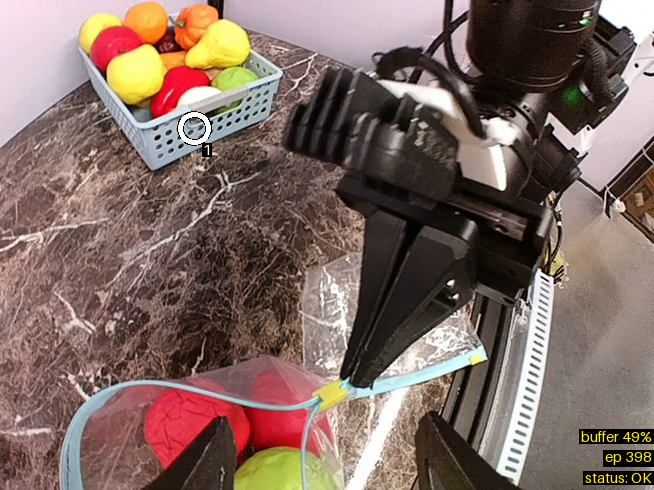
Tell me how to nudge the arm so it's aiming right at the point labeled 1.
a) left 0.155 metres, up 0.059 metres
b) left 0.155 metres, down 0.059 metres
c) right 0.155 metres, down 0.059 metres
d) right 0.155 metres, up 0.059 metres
a)
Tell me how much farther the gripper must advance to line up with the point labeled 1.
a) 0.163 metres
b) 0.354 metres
b)
